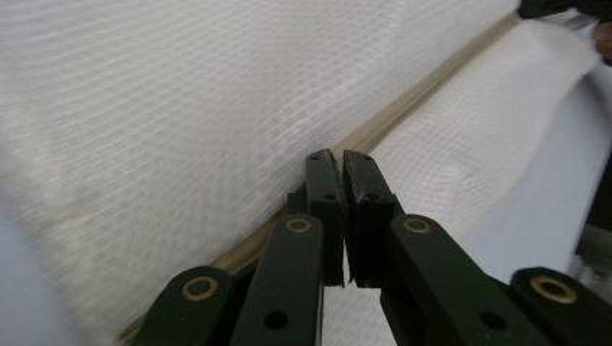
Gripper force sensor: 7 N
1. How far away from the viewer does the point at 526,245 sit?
It's roughly 228 millimeters from the lens.
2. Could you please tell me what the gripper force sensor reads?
It reads 7 N.
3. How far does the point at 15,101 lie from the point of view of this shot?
87 millimeters from the camera.
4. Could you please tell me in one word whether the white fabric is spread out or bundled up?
Spread
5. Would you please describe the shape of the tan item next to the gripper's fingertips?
Long, narrow and fairly straight.
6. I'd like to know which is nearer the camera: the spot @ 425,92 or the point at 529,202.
The spot @ 425,92 sits closer.
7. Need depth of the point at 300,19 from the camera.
Its depth is about 152 millimeters.
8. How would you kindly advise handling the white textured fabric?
Grip gently and avoid snagging it.
